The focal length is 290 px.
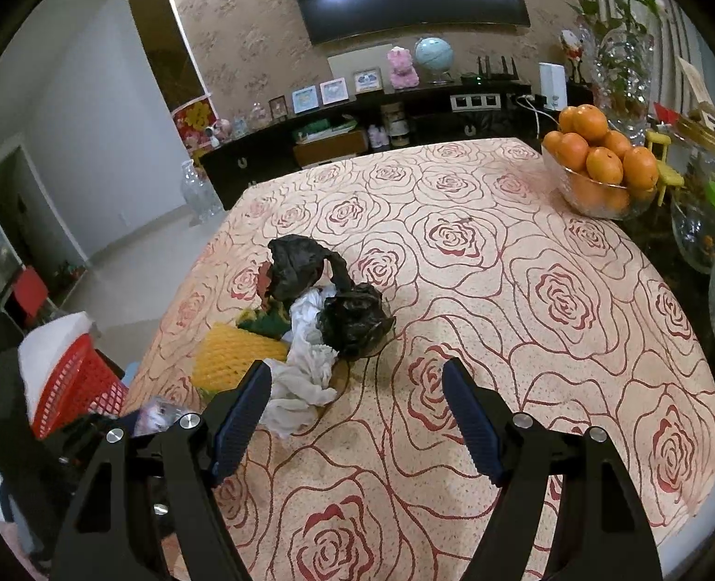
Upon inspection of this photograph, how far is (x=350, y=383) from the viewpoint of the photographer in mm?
218

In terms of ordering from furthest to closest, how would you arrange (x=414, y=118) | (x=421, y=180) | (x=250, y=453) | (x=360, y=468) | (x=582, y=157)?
1. (x=414, y=118)
2. (x=421, y=180)
3. (x=582, y=157)
4. (x=250, y=453)
5. (x=360, y=468)

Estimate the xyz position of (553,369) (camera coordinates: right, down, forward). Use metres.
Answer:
(0.149, 0.059, 0.175)

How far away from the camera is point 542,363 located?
0.182 metres

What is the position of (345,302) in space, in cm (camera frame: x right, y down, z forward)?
(-0.9, 1.0, 23.0)

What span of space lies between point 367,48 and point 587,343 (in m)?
1.714

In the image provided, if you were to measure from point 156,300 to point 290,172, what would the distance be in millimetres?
961

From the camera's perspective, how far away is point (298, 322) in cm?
25.0

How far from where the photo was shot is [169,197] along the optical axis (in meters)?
1.917

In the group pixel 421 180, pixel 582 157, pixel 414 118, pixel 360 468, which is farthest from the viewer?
pixel 414 118

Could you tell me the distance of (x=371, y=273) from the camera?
302 millimetres

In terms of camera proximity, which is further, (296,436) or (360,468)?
(296,436)

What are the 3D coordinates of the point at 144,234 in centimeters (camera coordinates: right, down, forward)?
(-199.8, -52.7, 210.6)

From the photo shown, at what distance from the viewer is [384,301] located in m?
0.271

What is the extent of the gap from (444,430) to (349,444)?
0.067 metres

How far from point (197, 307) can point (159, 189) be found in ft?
7.354

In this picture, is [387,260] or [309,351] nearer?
[309,351]

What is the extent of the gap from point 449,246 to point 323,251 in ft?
0.452

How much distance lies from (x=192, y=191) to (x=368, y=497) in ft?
6.592

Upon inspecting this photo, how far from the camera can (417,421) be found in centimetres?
18.3

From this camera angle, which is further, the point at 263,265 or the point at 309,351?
the point at 263,265

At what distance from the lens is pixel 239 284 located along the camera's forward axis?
0.353 metres

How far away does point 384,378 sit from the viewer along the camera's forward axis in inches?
8.41
